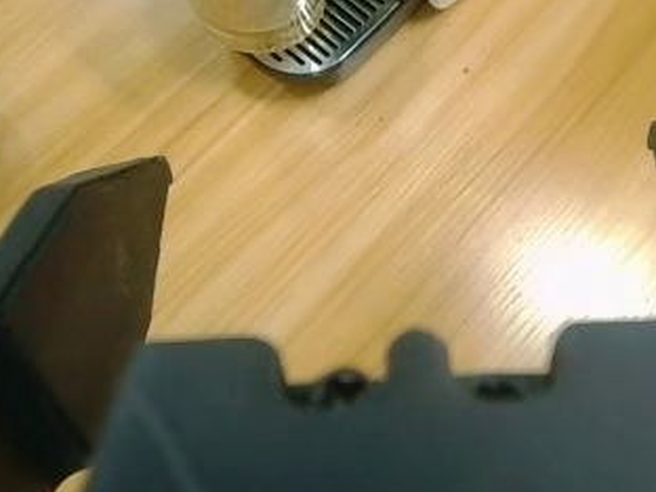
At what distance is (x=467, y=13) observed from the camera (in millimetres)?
340

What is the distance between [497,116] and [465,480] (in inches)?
11.86

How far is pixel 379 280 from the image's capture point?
305mm

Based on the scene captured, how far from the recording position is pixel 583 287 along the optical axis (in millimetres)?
300

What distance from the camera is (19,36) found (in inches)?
13.48

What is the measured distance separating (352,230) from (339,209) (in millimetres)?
13

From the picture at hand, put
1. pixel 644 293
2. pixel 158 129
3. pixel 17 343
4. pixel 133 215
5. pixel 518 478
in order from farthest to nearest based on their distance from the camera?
pixel 158 129, pixel 644 293, pixel 133 215, pixel 17 343, pixel 518 478

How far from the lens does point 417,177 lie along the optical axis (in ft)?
1.04

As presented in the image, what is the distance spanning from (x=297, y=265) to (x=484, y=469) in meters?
0.26

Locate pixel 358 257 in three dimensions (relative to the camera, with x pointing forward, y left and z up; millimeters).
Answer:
(308, -15, -6)

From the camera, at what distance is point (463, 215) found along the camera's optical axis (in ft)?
1.02

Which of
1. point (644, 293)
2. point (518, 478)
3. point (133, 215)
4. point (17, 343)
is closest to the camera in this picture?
point (518, 478)

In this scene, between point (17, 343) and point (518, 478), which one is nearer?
point (518, 478)

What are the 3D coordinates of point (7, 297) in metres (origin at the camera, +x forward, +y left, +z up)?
(0.080, 0.038, -0.006)

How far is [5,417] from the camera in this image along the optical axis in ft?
0.28

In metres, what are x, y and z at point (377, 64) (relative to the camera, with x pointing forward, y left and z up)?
(0.334, -0.027, 0.099)

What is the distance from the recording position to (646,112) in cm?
32.2

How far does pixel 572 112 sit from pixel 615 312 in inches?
4.30

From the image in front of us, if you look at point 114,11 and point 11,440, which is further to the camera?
point 114,11

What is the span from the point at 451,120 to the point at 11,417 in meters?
0.28

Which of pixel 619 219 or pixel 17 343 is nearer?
pixel 17 343

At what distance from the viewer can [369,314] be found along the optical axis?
30.1 cm

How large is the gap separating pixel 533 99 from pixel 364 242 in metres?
0.12
